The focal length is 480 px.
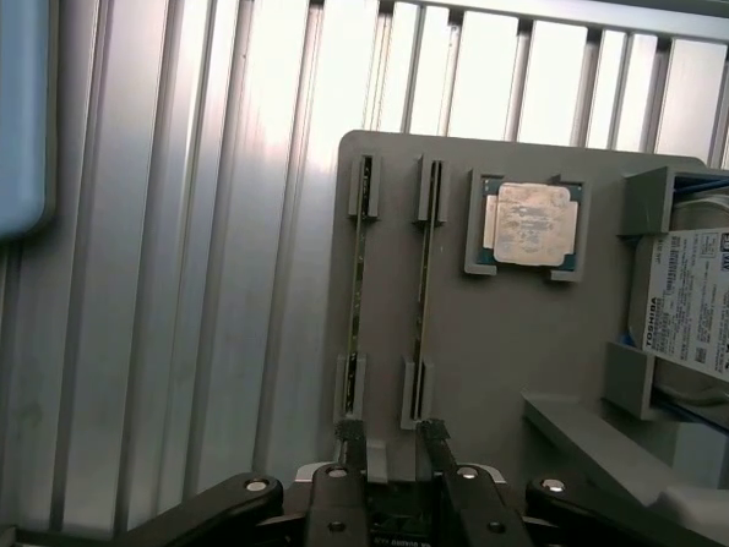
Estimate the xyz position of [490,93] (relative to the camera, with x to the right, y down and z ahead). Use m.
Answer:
(0.072, -0.103, 0.275)

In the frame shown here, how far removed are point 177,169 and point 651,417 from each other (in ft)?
0.93

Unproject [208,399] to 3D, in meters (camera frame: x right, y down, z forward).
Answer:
(-0.091, 0.074, 0.279)

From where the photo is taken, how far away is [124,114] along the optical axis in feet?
0.90

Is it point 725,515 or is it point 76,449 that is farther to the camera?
point 76,449

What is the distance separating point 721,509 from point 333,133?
0.24 m

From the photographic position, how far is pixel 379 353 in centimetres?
27.1

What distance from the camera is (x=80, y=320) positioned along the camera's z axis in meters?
0.28

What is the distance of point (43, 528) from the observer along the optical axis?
281 millimetres

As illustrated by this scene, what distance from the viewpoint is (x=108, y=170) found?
27.5cm

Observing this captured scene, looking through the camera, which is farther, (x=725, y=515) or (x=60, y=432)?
(x=60, y=432)

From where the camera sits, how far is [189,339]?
278 millimetres

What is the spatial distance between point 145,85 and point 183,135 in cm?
3.6

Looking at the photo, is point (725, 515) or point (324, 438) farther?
point (324, 438)

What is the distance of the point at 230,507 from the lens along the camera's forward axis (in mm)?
89

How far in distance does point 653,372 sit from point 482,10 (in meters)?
0.22

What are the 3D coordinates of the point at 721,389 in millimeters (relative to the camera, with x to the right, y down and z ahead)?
(146, 48, 195)

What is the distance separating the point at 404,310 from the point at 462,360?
4.3 centimetres

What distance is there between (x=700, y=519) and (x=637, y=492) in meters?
0.02

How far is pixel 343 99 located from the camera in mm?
275

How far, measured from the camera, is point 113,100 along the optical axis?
0.900ft
